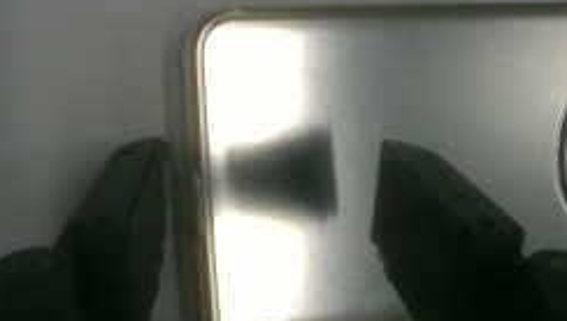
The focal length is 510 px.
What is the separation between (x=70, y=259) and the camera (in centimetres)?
6.0

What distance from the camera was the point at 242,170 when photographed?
11.2 cm

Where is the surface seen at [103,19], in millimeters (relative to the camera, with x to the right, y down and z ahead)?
(-36, -28, 96)

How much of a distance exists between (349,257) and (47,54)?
8.3 cm

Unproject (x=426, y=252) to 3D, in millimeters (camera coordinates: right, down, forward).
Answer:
(20, 13, 77)

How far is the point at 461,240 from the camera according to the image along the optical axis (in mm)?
68

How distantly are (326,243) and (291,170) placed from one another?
0.066ft

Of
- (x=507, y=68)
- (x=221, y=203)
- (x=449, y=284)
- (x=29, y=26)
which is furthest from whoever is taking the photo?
(x=507, y=68)

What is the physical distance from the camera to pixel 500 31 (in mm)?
135

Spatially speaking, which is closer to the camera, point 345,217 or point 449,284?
point 449,284

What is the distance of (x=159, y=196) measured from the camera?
8.3 centimetres

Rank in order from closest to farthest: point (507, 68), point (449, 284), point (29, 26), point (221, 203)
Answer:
point (449, 284)
point (29, 26)
point (221, 203)
point (507, 68)

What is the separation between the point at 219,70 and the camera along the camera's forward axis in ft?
0.350

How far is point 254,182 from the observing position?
0.114 metres

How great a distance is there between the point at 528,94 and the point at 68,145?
0.118 meters

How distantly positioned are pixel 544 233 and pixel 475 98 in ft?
0.150

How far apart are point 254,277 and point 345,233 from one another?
2.5 centimetres

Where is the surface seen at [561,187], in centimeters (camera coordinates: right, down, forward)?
(7.7, 0.7, 15.0)

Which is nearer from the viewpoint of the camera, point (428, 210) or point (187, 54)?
point (428, 210)

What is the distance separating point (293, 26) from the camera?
0.112 m

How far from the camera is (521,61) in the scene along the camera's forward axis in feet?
0.457

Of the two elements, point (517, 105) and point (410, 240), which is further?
point (517, 105)
